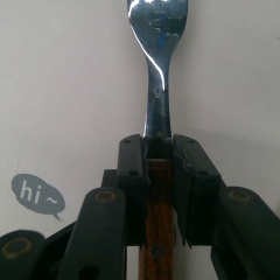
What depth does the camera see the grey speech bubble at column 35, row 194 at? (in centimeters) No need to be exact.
About 13 centimeters.
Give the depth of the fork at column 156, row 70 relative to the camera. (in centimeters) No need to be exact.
About 9 centimeters.
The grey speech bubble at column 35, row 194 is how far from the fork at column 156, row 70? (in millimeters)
About 92 millimeters.
